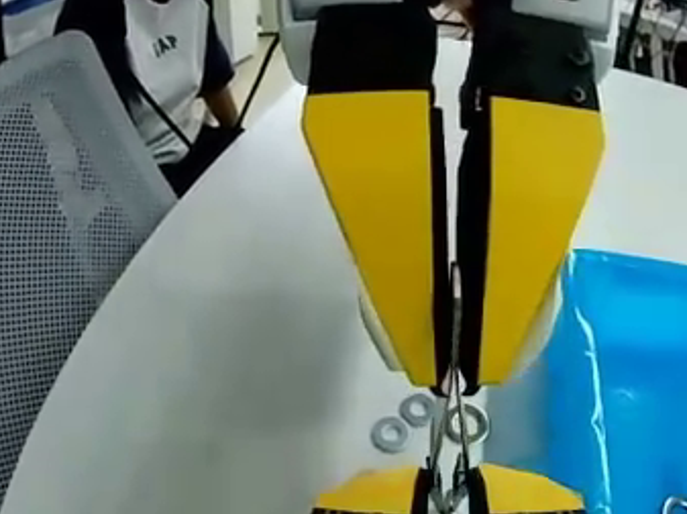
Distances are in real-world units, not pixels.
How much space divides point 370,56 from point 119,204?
0.266m

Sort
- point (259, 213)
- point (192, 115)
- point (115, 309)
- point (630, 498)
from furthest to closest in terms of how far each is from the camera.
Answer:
point (192, 115), point (259, 213), point (115, 309), point (630, 498)

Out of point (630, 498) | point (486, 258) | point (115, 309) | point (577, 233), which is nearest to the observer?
point (486, 258)

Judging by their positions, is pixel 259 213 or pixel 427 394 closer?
pixel 427 394

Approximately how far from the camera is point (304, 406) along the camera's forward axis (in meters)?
0.178

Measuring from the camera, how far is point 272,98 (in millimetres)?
2470

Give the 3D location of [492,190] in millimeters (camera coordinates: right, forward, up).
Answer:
(22, 62, 10)

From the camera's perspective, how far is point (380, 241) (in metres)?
0.063

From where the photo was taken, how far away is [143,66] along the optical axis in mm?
643

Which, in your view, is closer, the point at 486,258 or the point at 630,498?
the point at 486,258

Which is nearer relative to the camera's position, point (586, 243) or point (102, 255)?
point (586, 243)

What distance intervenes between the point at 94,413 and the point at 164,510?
2.58 inches

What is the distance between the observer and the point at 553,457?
0.140 metres

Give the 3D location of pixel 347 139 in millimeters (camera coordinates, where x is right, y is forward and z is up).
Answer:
(0, 65, 18)

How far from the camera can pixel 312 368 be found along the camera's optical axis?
193 millimetres

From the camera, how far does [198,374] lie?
194 millimetres

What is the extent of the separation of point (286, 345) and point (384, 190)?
0.153 meters

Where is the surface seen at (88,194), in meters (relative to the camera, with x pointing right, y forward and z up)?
(-0.179, 0.258, 0.043)

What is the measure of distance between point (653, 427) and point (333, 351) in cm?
15.3

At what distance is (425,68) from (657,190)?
0.332m

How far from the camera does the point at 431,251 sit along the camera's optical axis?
6.1 cm

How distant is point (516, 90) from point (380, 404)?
0.474 feet

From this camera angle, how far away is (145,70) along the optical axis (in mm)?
651
